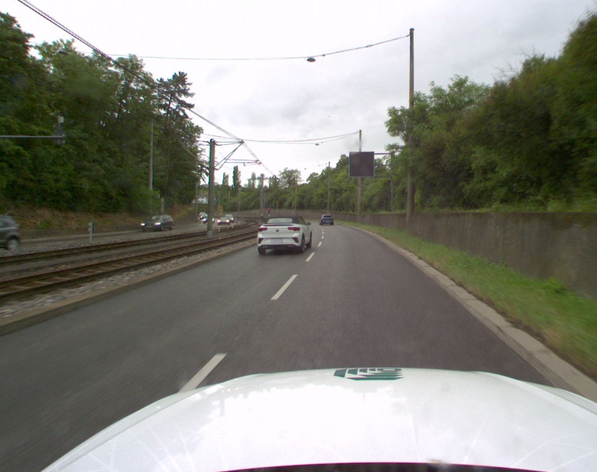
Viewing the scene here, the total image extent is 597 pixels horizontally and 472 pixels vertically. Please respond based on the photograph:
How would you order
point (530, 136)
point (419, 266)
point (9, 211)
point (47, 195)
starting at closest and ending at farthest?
point (530, 136) → point (419, 266) → point (9, 211) → point (47, 195)

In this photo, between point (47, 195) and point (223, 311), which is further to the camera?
point (47, 195)

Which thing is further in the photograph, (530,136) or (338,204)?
(338,204)

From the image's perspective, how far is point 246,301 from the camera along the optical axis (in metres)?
7.81

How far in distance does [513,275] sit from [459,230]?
5614 millimetres

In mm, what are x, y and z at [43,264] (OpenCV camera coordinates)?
(-7399, 797, 13805)

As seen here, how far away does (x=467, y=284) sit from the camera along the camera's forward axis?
714 centimetres

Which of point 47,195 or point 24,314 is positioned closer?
point 24,314

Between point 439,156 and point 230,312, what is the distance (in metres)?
13.2

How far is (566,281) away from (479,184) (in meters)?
8.04

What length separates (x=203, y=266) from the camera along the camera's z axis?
13.3m

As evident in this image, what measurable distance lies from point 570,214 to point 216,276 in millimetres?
8456

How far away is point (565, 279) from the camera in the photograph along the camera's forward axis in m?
5.97

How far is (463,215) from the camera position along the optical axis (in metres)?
12.0

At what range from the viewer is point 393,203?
35.7 m

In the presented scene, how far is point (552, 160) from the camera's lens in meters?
11.1

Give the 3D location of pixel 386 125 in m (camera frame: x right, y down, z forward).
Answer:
(5.23, -6.29, 23.12)

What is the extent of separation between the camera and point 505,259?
851 cm

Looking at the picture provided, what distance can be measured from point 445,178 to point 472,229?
7962mm

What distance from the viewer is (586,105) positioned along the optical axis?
6.91 meters

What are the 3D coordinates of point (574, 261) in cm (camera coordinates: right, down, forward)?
(421, 40, 574)

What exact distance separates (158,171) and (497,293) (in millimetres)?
59882

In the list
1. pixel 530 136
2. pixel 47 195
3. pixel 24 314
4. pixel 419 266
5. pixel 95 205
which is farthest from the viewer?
pixel 95 205
